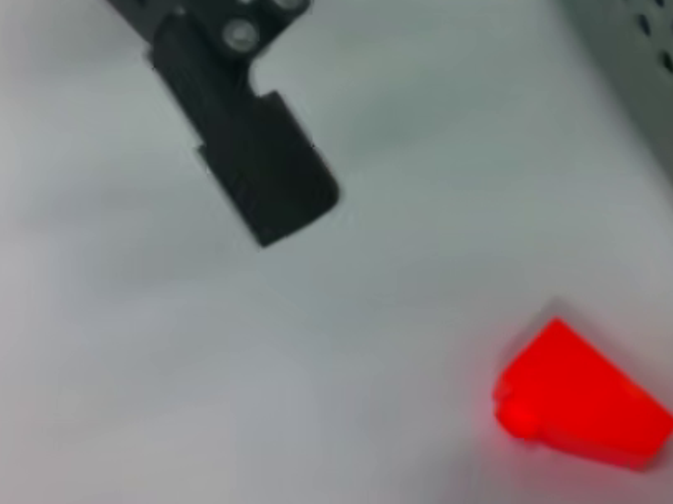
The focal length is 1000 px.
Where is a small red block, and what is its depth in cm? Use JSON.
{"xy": [586, 404], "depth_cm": 19.8}
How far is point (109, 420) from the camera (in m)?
0.21
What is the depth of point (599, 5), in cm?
22.6
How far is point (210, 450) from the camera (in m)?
0.21
